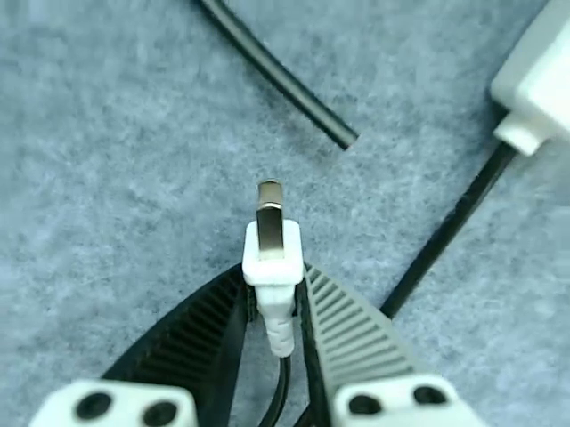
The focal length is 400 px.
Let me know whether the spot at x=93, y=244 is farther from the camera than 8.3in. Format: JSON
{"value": false}
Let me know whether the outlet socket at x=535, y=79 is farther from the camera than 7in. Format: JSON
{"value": false}
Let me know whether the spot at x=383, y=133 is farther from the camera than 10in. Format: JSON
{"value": false}
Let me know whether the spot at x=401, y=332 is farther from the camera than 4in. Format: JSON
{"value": true}
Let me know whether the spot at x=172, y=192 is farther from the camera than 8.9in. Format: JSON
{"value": false}
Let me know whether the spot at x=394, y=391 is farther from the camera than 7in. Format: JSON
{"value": false}
